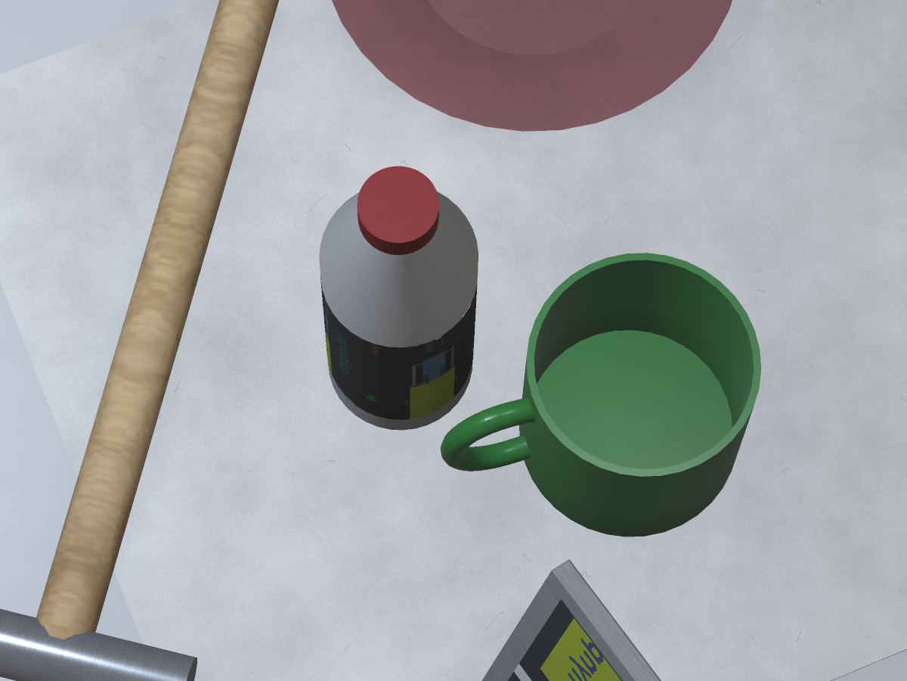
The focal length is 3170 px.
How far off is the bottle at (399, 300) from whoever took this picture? 3.9 feet.
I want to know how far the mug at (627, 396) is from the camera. 4.3 feet.
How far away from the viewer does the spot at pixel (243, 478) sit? 4.3 feet.
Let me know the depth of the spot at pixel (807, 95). 4.5 feet.
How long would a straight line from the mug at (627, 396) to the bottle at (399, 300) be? 0.6 feet.
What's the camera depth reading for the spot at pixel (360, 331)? 4.0 feet.
